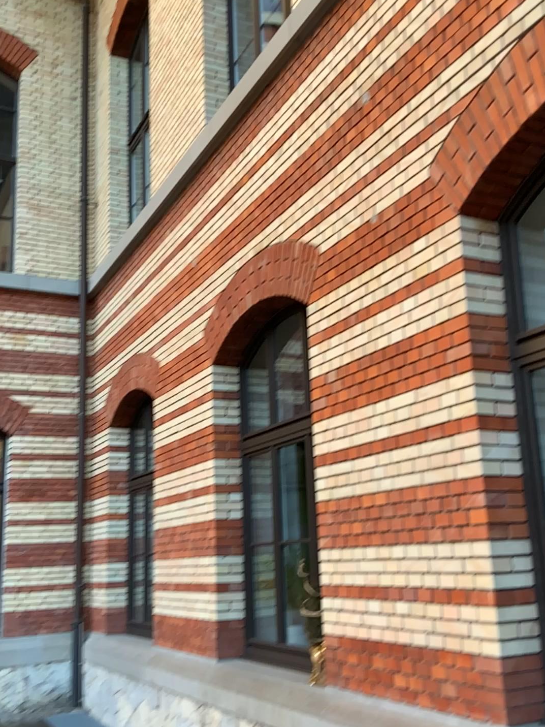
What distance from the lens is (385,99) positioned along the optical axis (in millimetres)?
4586

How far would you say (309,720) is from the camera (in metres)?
4.45

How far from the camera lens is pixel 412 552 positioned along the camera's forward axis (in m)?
3.99

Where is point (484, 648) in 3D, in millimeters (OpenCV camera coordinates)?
(936, 1255, 3501)

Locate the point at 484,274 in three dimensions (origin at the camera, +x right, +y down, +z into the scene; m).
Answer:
(1.02, -0.43, 3.85)

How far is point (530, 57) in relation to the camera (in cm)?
352

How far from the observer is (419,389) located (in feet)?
13.3

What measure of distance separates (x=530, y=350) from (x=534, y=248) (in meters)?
0.65

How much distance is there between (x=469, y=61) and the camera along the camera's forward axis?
391 centimetres

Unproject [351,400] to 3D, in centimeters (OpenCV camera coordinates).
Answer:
(46, 21, 462)

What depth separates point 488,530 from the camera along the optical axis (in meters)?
3.59

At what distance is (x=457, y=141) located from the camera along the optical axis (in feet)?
13.1

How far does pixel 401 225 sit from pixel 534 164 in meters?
0.84

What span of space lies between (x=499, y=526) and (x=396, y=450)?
75 cm

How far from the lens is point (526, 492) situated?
3773 mm
